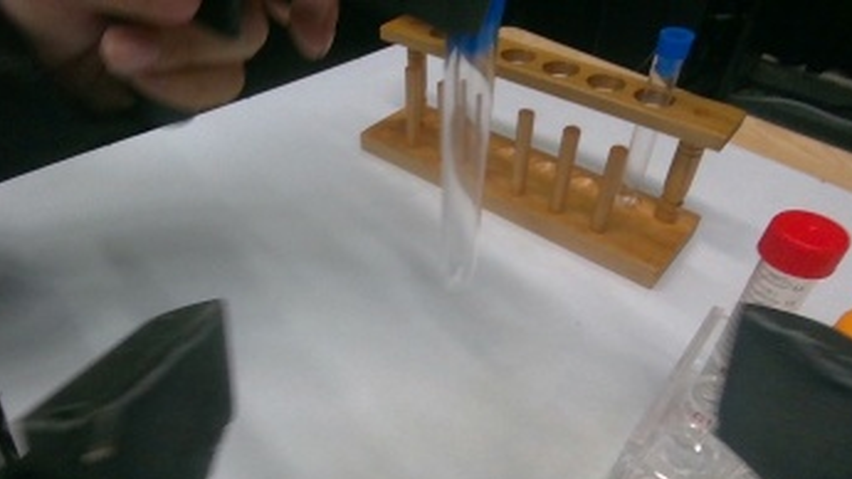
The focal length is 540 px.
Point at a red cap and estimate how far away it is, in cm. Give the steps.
Position in the image: (803, 245)
Edges: (790, 272), (818, 216)
Size in pixels = √((818 - 790)² + (272 - 216)²) = 63 px
Actual size ≈ 1.9 cm
Distance from the camera = focal length × actual size / size in pixels = 540 × 1.9 / 63 = 16.3 cm
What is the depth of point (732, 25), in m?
1.418
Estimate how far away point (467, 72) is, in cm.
15.0
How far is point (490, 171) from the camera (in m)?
0.373
